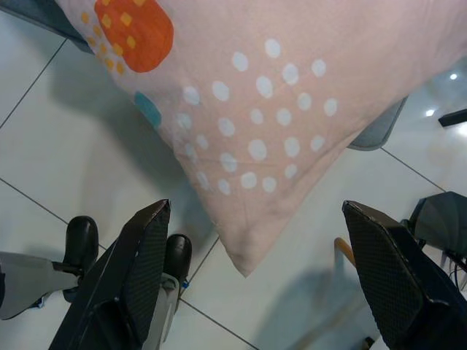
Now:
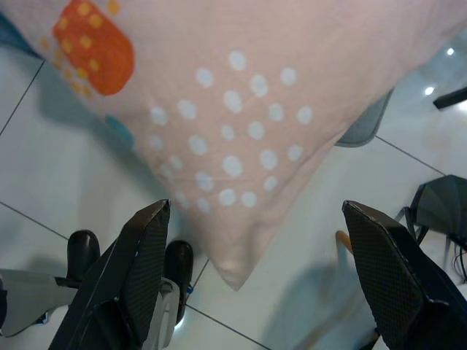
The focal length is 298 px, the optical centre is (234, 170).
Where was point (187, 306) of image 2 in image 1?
[181, 301]
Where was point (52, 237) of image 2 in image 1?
[51, 219]
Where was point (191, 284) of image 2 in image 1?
[187, 278]
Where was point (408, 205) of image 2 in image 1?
[408, 218]
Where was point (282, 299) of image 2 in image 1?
[277, 301]
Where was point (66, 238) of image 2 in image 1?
[66, 223]
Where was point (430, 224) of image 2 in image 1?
[428, 238]
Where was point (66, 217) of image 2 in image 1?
[68, 202]
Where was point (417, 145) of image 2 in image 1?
[419, 160]
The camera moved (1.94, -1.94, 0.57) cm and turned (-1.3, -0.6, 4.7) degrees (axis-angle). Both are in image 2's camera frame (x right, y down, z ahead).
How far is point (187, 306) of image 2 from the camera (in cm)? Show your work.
Same point in image 1: (181, 301)
Lens distortion: small
With the camera's turn undone = (181, 301) rotated by (1.3, 0.6, -4.7) degrees = (195, 297)
Disparity in y = 297 - 306 = -9 px, too small to triangulate
Estimated depth: about 68.1 cm
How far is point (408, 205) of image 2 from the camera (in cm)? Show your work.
Same point in image 1: (408, 218)
Lens distortion: small
With the camera's turn undone = (408, 218) rotated by (1.3, 0.6, -4.7) degrees = (415, 197)
Disparity in y = 197 - 205 = -8 px, too small to triangulate
Estimated depth: about 76.7 cm
